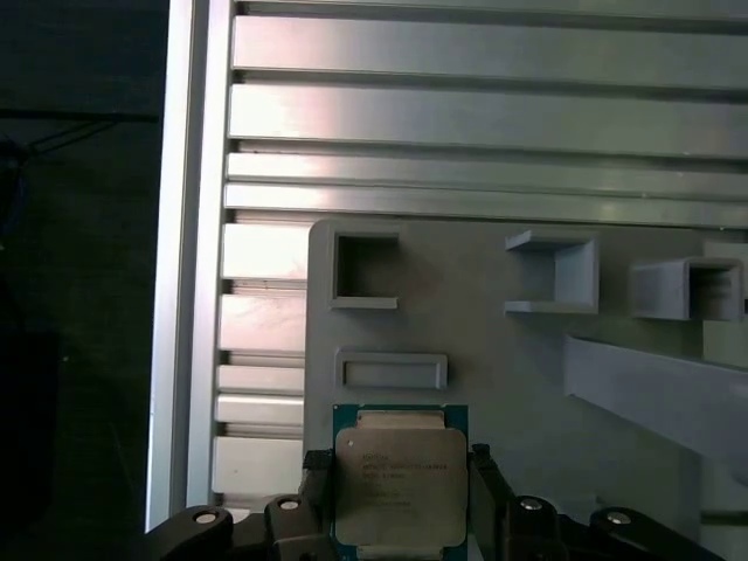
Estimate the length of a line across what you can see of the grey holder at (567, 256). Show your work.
Real span ≈ 3.8 cm
Opposite edges: (552, 230), (552, 312)
Span in pixels = 312 - 230 = 82 px
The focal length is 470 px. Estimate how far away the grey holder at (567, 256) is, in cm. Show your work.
Depth = focal length · real span / span in pixels = 470 · 3.8 / 82 = 21.8 cm
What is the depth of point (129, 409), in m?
1.094
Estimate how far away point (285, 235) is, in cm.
26.2
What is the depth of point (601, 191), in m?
0.262
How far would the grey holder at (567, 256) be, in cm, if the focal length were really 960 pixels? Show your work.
Depth = focal length · real span / span in pixels = 960 · 3.8 / 82 = 44.5 cm
